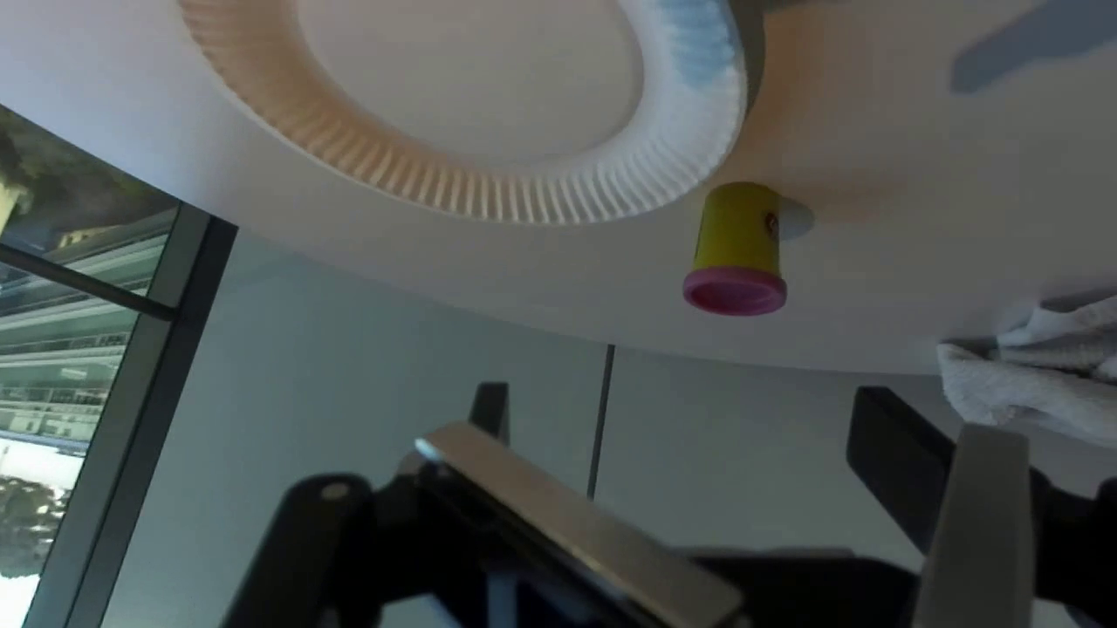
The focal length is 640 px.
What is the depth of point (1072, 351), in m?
0.403
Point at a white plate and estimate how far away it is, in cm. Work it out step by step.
Pixel: (537, 112)
Endpoints: (250, 112), (744, 112)
Span in the image = 744 - 250 = 494 px
Physical span ~ 21.2 cm
Distance from the camera = focal length * physical span / span in the image = 640 * 21.2 / 494 = 27.5 cm
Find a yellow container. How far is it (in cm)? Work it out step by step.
Pixel: (735, 286)
Endpoints: (735, 183), (735, 315)
Span in the image = 315 - 183 = 132 px
Physical span ~ 6.7 cm
Distance from the camera = focal length * physical span / span in the image = 640 * 6.7 / 132 = 32.5 cm
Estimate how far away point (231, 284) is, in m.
1.352
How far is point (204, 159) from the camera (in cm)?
39.4
